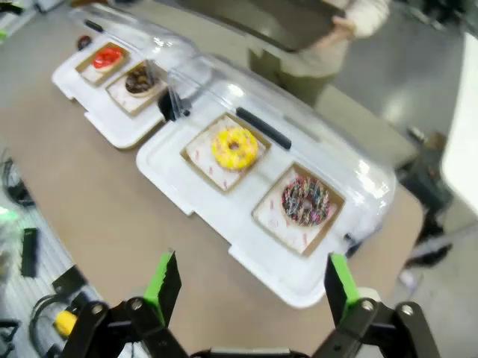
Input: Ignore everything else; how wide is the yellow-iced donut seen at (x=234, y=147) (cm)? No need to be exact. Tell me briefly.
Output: Looks like 9 cm.
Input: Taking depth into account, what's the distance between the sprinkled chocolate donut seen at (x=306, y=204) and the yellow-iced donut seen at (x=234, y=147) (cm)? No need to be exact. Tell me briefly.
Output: Around 19 cm, point to point.
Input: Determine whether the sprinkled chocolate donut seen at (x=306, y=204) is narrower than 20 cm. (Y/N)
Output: Y
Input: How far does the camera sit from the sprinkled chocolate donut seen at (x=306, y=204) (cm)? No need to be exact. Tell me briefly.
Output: 49 cm or so.
